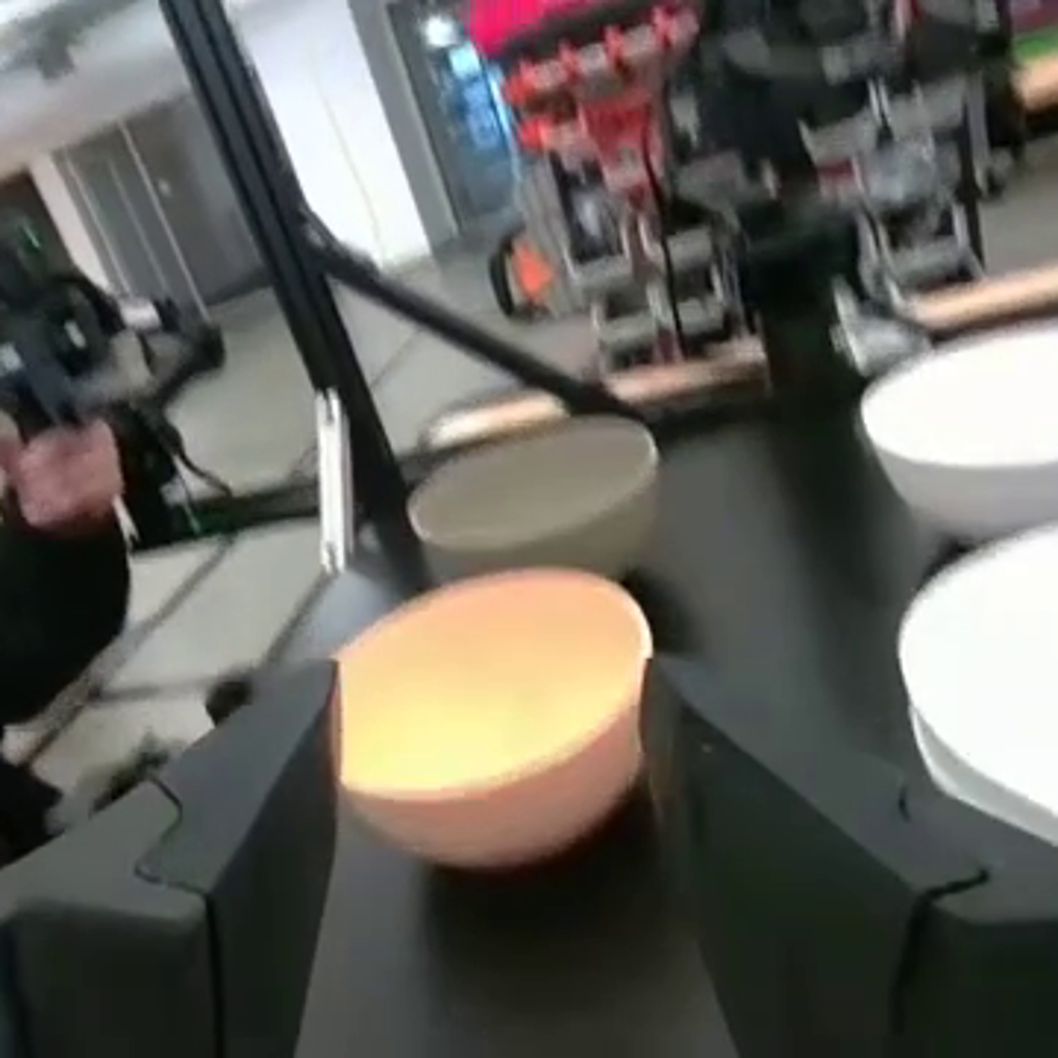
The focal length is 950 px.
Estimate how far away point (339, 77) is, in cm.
385.5
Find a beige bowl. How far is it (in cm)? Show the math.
Pixel: (542, 501)
Edges: (412, 498), (656, 498)
Size in pixels = 656 - 412 = 244 px
Real size ≈ 14.8 cm
Distance = focal length * real size / size in pixels = 950 * 14.8 / 244 = 57.6 cm
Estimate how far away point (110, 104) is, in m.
3.940
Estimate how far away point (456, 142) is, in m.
3.871
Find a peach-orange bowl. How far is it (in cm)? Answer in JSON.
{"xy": [489, 736], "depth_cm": 44.6}
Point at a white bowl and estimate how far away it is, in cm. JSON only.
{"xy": [1056, 421], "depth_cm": 47.6}
